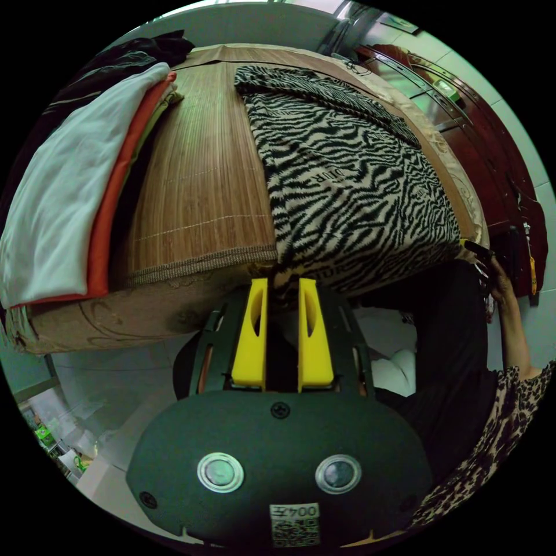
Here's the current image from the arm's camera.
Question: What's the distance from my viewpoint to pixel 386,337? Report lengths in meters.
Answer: About 1.017 meters.

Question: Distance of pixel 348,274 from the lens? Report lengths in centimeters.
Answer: About 23.5 centimeters from the camera.

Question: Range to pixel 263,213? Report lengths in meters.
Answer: Looks like 0.187 meters.

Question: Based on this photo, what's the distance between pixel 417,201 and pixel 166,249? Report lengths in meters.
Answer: Looks like 0.484 meters.

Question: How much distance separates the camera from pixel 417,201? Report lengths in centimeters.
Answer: Maybe 26.9 centimeters.

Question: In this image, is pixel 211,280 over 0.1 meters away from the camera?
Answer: yes

